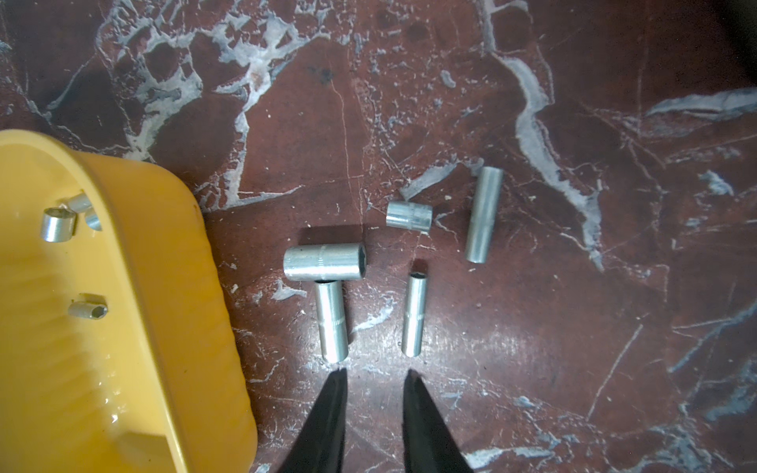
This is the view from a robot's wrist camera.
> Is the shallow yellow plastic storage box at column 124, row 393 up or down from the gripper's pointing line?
You'd move down.
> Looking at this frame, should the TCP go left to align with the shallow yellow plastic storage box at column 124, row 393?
yes
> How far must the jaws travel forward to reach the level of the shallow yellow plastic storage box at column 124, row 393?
The shallow yellow plastic storage box at column 124, row 393: 77mm.
